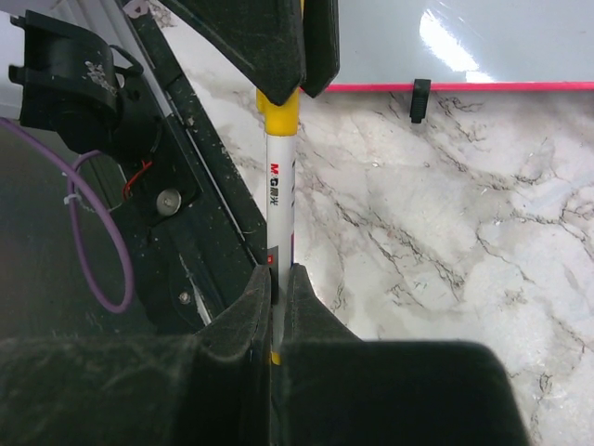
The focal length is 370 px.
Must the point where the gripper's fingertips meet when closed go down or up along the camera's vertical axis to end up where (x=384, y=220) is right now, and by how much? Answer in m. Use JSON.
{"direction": "up", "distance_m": 0.023}

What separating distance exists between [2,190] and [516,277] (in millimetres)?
589

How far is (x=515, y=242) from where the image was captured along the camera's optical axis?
0.283 m

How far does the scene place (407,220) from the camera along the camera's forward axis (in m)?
0.311

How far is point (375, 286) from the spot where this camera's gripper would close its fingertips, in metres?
0.177

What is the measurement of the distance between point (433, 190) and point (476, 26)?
128 millimetres

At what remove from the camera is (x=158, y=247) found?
37.8 centimetres

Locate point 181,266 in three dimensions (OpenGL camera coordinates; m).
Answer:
(-0.119, -0.041, -0.366)

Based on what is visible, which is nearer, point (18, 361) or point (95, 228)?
point (18, 361)

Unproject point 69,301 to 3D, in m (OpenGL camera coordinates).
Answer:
(-0.255, -0.084, -0.398)

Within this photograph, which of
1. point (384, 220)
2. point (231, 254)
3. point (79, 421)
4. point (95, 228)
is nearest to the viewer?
point (79, 421)

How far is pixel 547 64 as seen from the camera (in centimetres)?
26.6

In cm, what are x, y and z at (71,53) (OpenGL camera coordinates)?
(-18.1, 13.6, -28.6)

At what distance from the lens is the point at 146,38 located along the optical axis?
466 millimetres

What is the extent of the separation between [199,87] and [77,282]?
10.07 inches

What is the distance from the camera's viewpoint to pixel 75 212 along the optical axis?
419 mm

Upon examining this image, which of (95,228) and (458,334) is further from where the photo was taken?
(95,228)

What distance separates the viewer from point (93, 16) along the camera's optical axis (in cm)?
48.7

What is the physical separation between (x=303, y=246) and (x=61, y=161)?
8.52 inches

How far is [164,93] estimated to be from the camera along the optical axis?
0.432 m

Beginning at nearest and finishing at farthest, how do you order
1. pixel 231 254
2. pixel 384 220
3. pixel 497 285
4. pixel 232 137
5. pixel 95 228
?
pixel 497 285, pixel 384 220, pixel 231 254, pixel 232 137, pixel 95 228

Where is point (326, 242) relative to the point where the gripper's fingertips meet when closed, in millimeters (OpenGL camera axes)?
(30, 4, -179)

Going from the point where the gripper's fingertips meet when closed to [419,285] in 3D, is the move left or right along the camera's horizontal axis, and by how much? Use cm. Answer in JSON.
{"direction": "right", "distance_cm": 10.4}

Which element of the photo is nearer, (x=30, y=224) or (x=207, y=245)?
(x=207, y=245)

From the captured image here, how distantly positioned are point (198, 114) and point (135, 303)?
21.5 centimetres

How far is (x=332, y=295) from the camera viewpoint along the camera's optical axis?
31.8cm

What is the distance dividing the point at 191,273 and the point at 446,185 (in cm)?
25.1
